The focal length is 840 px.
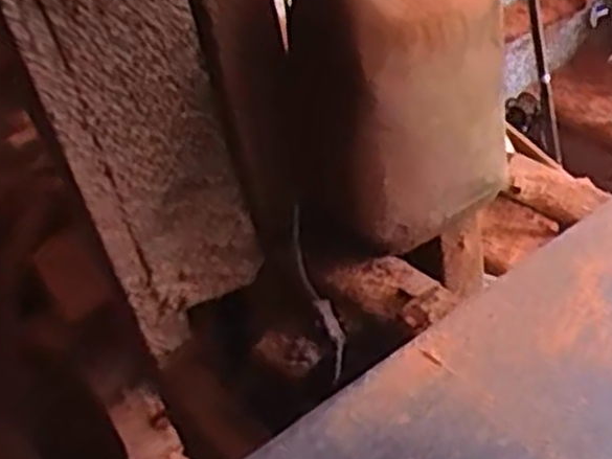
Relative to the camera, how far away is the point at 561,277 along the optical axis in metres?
0.655

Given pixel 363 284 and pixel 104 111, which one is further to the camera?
pixel 363 284

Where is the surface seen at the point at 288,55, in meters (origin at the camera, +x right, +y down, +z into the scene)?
(-0.010, -0.149, 0.754)

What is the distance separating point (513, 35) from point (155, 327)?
4.009 ft

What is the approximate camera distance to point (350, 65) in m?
0.745

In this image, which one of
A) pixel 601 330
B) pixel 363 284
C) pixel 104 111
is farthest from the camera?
pixel 363 284

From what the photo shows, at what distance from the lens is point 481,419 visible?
1.846 feet

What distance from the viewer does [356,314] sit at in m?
0.750

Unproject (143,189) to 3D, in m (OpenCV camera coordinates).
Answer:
(-0.124, -0.031, 0.738)

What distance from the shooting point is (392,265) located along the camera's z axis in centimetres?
78.1

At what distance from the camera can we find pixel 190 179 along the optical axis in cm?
75.4

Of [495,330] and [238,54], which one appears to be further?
[238,54]

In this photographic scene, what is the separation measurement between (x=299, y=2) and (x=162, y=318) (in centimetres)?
30.2

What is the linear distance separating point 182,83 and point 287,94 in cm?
9.2

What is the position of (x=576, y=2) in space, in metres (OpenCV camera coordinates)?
(0.604, -0.512, 1.822)

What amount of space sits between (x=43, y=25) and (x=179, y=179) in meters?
0.160

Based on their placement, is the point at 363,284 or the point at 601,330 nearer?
the point at 601,330

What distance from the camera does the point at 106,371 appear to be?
1.448m

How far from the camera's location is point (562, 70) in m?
1.841

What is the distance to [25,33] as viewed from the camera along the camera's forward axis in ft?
2.119

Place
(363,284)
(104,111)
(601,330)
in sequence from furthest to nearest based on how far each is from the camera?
(363,284)
(104,111)
(601,330)

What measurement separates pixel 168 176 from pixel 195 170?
0.021m
